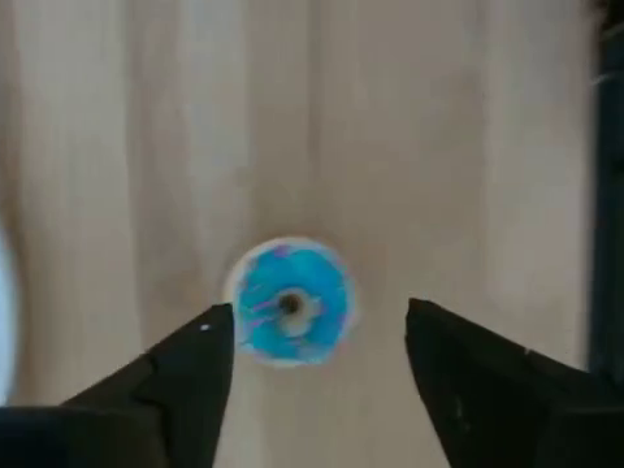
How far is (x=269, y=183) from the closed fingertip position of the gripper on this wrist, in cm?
7.4

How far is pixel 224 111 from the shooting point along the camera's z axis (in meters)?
0.164

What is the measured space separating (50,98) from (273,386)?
14.5cm

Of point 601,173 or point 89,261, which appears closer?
point 89,261

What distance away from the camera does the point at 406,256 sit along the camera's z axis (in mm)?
180

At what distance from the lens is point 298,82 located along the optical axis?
168 mm

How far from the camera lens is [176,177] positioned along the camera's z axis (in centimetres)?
16.2

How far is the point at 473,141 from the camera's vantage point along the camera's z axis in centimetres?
18.1

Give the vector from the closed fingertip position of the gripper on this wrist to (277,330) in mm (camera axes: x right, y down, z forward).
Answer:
(-14, 16, 46)

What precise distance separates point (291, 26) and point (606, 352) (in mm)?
196

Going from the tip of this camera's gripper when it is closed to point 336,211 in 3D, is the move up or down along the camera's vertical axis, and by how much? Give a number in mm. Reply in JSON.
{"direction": "up", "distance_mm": 30}

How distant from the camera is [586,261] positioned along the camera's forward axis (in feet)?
0.634

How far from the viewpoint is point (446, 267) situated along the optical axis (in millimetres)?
183

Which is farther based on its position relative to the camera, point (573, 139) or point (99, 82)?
point (573, 139)

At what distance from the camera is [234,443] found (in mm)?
174

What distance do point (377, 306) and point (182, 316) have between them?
0.265 ft

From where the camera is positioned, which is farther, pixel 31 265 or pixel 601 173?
pixel 601 173

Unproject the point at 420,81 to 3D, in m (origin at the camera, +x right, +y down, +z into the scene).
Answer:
(0.044, -0.062, 0.176)

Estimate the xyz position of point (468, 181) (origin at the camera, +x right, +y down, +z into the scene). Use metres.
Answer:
(0.065, -0.022, 0.182)

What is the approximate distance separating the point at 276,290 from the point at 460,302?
0.083 meters

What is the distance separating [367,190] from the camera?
6.91 inches

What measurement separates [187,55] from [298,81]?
44 millimetres

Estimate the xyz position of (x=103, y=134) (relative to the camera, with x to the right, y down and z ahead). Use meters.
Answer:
(-0.081, -0.039, 0.157)

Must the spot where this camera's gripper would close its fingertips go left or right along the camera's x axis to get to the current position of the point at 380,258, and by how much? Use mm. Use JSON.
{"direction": "right", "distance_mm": 27}
